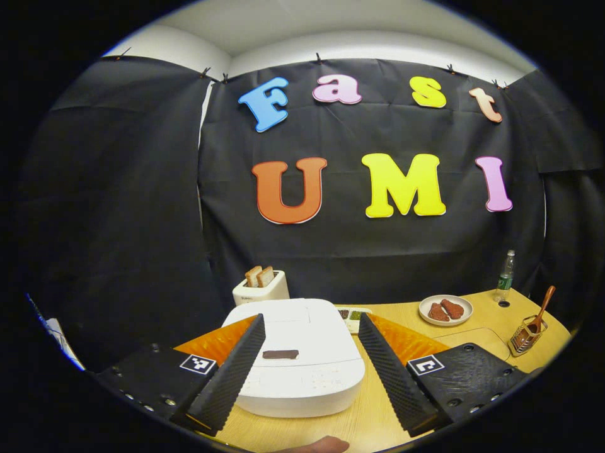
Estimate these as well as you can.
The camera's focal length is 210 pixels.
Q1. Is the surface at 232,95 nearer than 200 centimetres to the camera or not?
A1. Yes

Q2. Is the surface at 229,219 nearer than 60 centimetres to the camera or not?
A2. No

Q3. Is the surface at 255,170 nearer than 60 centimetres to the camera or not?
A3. No

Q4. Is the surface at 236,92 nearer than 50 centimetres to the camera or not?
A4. No

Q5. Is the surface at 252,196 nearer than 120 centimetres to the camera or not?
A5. Yes

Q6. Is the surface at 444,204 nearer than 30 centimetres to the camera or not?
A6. No

